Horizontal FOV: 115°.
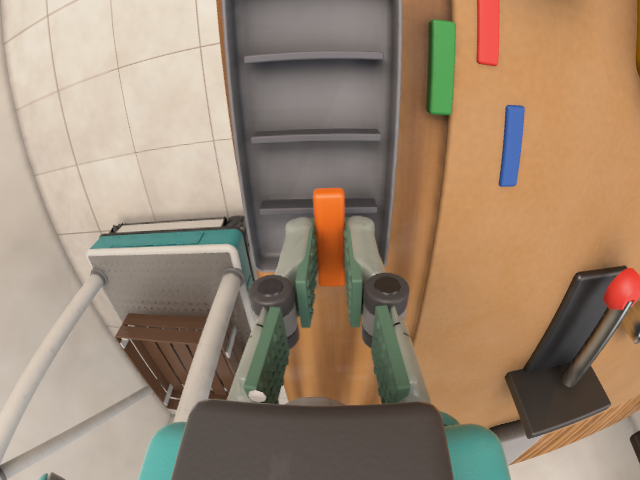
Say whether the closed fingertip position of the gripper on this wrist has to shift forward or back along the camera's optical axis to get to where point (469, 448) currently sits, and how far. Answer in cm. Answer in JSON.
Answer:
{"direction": "back", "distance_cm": 9.3}

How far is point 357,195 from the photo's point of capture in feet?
0.59

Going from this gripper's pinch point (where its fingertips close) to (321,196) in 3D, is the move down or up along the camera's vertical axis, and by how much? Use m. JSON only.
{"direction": "up", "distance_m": 0.025}

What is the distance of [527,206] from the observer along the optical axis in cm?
17.6

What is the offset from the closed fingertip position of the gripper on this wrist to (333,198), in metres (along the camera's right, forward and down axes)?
(0.001, -0.008, -0.025)

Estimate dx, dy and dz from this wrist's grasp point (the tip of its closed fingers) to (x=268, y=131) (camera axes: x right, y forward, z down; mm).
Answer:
(-31, 20, -63)

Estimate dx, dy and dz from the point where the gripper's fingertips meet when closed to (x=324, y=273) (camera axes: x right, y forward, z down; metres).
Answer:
(-0.002, 0.014, 0.008)

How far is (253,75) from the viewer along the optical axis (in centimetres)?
14.2

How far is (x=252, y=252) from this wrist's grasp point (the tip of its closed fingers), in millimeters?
64

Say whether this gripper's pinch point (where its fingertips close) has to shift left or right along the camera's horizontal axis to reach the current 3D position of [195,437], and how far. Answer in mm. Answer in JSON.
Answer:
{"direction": "left", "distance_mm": 19}

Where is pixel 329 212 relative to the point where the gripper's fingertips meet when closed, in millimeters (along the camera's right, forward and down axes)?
(-1, -4, -19)

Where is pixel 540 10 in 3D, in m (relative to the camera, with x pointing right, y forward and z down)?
(0.118, 0.110, -0.123)

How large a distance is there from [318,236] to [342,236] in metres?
0.01

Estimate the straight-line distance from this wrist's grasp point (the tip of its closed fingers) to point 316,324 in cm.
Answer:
12.0

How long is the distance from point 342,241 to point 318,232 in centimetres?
1.1

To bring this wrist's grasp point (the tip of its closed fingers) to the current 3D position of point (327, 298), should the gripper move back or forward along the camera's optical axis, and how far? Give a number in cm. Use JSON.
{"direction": "forward", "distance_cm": 8.9}

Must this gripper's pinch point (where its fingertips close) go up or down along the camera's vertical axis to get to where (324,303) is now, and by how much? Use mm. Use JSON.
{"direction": "down", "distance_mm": 38}

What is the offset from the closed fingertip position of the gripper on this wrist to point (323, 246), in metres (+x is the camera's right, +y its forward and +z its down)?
(-0.003, 0.005, -0.005)

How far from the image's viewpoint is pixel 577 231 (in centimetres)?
18.5

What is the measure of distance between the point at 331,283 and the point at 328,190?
0.05 metres
